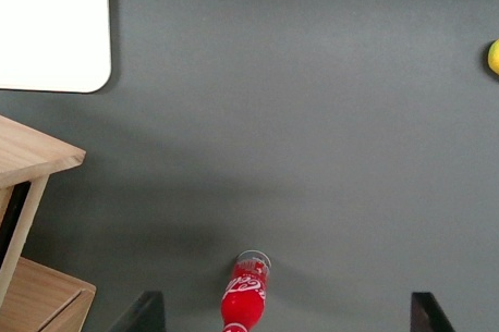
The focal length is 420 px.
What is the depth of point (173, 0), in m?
0.545
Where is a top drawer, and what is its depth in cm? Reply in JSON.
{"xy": [10, 154], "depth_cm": 33.7}
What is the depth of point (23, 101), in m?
0.563
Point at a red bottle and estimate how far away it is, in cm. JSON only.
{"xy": [243, 307], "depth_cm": 48.5}
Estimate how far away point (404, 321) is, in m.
0.638
